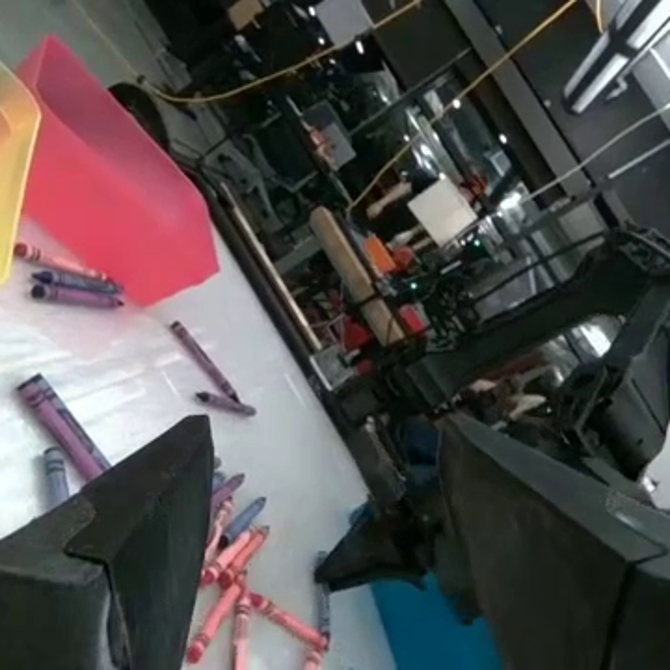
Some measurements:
For the fingertips to be even with the pink-red crayon seen at x=220, y=611, the arm must advance 178 millimeters.
Along the tool axis, the blue crayon seen at x=246, y=518 sits beyond the tool tip by 273 millimeters.
The separation between the fingertips and the purple crayon seen at x=183, y=335 measures 425 millimeters.
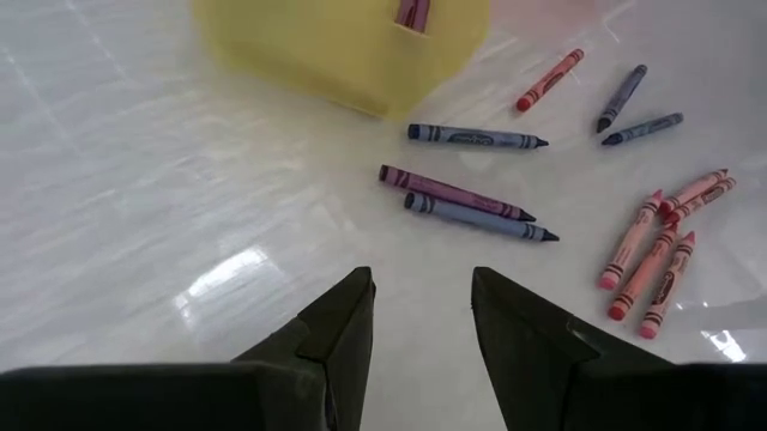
For the fingertips to be even with the blue crayon seen at x=422, y=132, the arm must advance 116 millimeters.
Along the tool axis, the red crayon seen at x=563, y=67 sits beyond the tool tip by 192 millimeters.
The separation between the fingertips and the blue-grey crayon seen at x=420, y=202 measures 89 millimeters.
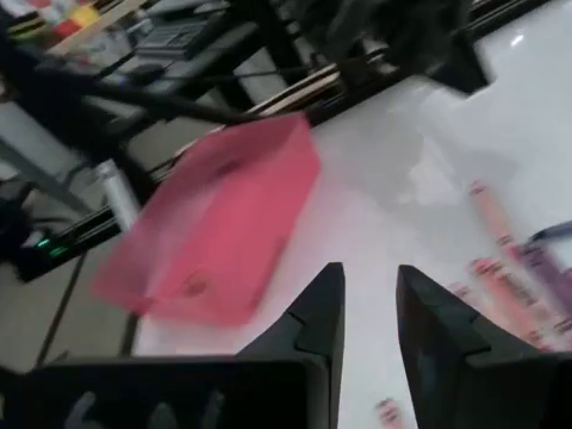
For the fingertips to be even with the purple crayon seen at x=563, y=286, the arm must advance 152 millimeters.
Along the tool axis, the pink-tipped crayon seen at x=489, y=207 sits beyond the tool tip by 241 millimeters.
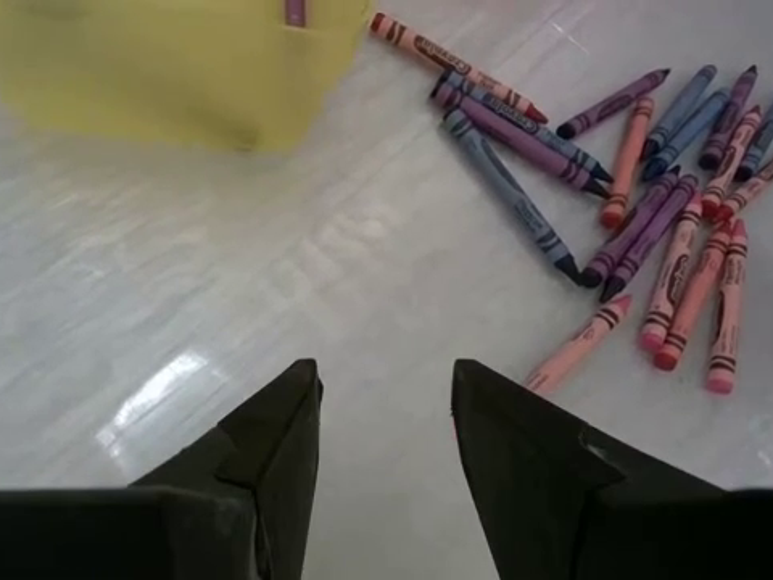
For the fingertips to be even with the pale pink crayon seen at x=578, y=347, the arm must advance 90 millimeters.
Along the tool axis, the pink-red crayon seen at x=722, y=377 sits beyond the tool tip by 95 millimeters.
